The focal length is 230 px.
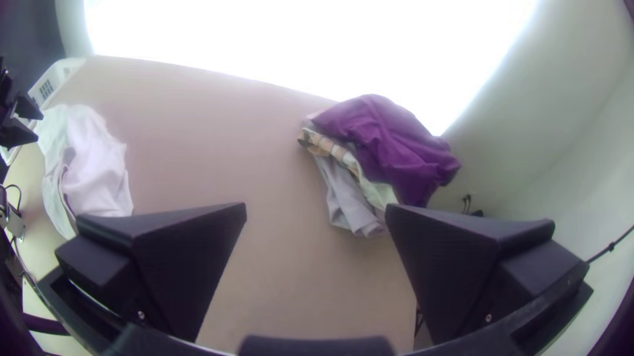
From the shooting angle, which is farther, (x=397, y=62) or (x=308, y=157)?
(x=397, y=62)

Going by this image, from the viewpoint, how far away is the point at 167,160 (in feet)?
1.254

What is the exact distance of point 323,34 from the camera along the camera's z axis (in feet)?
2.176

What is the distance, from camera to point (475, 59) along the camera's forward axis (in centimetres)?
59.7

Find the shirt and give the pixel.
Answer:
[95, 161]

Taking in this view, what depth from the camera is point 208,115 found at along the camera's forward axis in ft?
1.566

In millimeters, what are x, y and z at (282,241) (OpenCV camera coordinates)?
(-59, 151, 354)

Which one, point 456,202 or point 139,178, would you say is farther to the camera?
point 456,202

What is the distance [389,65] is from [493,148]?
69.2 centimetres

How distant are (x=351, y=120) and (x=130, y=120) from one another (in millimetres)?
518

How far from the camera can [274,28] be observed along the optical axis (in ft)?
2.190

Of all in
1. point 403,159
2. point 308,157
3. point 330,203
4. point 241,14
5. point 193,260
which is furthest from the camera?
point 241,14

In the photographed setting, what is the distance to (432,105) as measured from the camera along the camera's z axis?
0.786 meters

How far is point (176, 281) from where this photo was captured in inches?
2.00

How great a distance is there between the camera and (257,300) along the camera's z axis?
0.284 metres

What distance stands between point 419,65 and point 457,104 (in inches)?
9.62

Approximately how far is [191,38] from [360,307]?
0.996m

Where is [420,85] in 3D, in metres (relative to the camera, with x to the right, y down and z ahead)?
(0.370, -0.238, 0.737)
